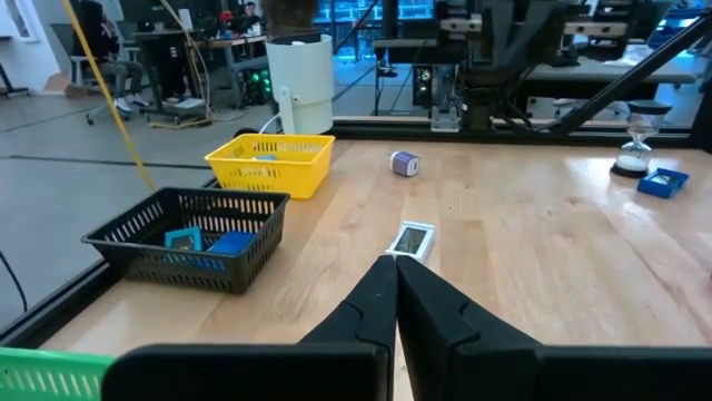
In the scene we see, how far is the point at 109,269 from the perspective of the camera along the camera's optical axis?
332mm

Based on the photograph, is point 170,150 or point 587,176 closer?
point 587,176

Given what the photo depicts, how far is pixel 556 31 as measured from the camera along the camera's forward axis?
0.332m

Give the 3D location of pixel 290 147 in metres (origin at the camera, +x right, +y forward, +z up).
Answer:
(-0.104, 0.549, 0.086)

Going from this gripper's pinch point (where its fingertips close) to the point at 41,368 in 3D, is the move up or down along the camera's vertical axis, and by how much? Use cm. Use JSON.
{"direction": "down", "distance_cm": 6.9}

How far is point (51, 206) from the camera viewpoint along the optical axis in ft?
7.751

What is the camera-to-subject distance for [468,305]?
72mm

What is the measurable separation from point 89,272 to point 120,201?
2.486 meters

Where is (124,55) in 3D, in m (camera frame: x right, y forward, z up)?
(-2.379, 3.610, 1.510)

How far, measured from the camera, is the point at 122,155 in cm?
316.9

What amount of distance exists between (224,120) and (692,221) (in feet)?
12.849

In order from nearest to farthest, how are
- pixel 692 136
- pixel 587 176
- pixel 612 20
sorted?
pixel 612 20
pixel 587 176
pixel 692 136

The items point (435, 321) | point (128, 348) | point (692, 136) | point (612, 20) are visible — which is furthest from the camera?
point (692, 136)

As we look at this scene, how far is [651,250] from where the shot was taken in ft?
1.160

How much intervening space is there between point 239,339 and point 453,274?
191mm

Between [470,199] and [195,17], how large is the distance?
4.082 meters

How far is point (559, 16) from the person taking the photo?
0.323 metres

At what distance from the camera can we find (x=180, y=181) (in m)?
2.666

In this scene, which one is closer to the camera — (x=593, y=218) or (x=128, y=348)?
(x=128, y=348)

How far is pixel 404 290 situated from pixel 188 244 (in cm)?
33.9

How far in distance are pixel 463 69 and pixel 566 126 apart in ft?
0.665

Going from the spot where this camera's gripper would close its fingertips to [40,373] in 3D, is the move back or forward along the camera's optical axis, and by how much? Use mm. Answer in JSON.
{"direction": "forward", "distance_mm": 85}

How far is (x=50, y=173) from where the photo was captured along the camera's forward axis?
2.897 m

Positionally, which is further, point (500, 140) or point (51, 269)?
point (51, 269)

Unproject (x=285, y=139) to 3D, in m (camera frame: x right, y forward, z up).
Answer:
(-0.112, 0.547, 0.098)

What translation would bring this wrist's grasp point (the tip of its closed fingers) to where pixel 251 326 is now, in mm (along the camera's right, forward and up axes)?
(-95, 176, -78)

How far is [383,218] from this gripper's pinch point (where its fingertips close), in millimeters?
318
